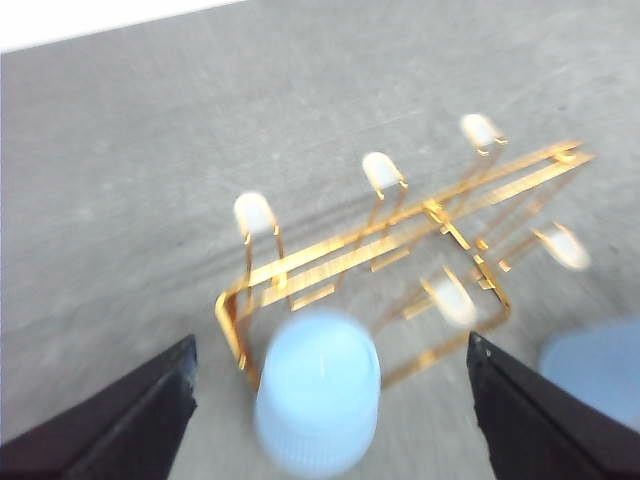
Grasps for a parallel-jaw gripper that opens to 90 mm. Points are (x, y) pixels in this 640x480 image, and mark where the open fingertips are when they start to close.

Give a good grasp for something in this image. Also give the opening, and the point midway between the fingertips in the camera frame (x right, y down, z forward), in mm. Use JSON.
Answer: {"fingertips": [[391, 191], [466, 243]], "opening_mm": 88, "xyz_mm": [93, -22, 442]}

